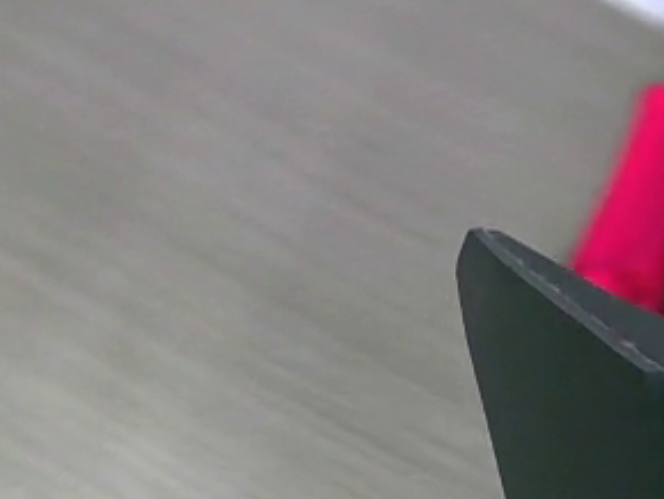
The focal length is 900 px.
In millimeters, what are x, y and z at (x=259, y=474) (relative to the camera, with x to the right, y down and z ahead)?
(-38, 113, 467)

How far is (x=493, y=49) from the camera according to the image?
53.7cm

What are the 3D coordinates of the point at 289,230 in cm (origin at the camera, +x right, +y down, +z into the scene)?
(-2.4, -1.1, 49.2)

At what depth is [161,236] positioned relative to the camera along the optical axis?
0.476 metres

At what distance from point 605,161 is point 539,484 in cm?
44.4

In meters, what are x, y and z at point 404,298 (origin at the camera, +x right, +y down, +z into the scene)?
(0.037, 0.025, 0.499)

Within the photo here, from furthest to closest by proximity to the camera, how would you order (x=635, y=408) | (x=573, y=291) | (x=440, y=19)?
(x=440, y=19) > (x=573, y=291) > (x=635, y=408)

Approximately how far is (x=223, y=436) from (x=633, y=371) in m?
0.390

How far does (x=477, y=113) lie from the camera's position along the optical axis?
527 mm

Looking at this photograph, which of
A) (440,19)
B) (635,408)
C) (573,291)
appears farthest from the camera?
(440,19)

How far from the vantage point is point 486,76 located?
53.3 centimetres

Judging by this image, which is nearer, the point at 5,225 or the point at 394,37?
the point at 5,225

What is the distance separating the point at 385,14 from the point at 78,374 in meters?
0.268

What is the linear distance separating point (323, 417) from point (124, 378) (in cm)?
10.4

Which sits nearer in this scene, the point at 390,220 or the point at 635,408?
the point at 635,408

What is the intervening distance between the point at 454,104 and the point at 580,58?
86mm

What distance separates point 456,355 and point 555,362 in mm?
388

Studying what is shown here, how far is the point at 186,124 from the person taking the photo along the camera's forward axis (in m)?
0.489

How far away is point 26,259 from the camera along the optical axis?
0.458 metres

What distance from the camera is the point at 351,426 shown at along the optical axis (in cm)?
48.2

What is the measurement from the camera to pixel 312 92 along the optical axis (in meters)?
0.508

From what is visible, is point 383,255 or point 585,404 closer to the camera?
point 585,404

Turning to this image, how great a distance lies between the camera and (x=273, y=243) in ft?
1.603
